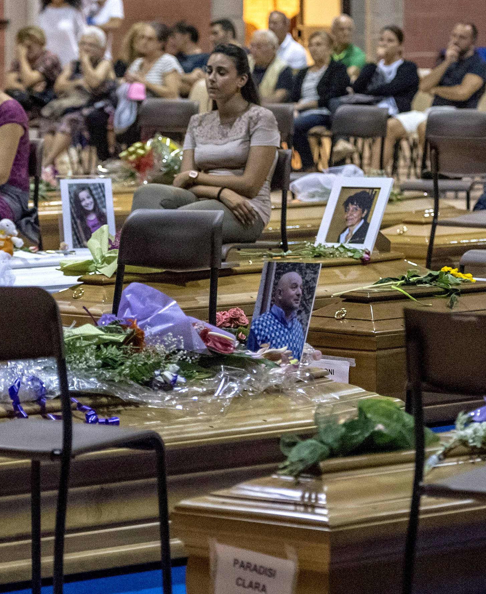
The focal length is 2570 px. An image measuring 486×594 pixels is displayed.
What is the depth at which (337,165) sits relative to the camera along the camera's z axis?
57.3ft

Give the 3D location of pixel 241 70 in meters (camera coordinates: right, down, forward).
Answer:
(0.00, -0.82, 9.30)

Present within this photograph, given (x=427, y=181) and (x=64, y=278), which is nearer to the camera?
(x=64, y=278)

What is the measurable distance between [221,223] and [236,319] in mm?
361

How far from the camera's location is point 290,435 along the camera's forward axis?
532cm

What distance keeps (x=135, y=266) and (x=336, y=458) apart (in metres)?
3.58

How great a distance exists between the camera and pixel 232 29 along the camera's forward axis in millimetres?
18193

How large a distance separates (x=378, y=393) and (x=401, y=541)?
3288mm

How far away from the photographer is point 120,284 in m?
7.51

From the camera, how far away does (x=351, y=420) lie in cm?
522

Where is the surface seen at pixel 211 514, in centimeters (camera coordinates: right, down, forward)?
(-6, 41, 485)

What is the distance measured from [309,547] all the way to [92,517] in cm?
138

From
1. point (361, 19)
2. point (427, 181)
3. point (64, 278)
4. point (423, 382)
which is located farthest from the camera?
point (361, 19)

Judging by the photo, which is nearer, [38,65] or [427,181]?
[427,181]

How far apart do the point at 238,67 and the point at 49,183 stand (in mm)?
4886

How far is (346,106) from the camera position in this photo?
1414 centimetres

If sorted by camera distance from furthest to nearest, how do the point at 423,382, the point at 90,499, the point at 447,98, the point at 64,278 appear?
1. the point at 447,98
2. the point at 64,278
3. the point at 90,499
4. the point at 423,382

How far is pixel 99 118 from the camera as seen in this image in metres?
17.4

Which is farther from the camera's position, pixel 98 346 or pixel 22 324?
pixel 98 346

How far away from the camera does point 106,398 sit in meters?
6.29

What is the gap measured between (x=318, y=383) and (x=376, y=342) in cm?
123

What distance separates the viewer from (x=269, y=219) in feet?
31.9

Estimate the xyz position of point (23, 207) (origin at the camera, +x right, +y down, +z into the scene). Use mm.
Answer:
(-902, -368, 10521)
